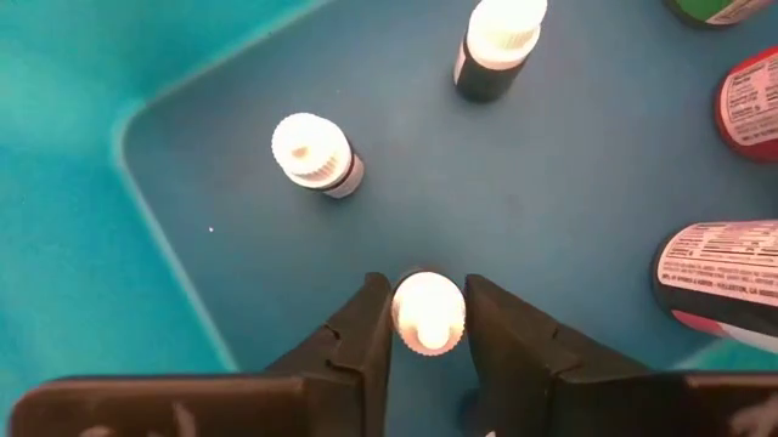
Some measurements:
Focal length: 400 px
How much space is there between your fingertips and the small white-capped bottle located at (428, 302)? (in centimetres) Approximately 2.5 centimetres.
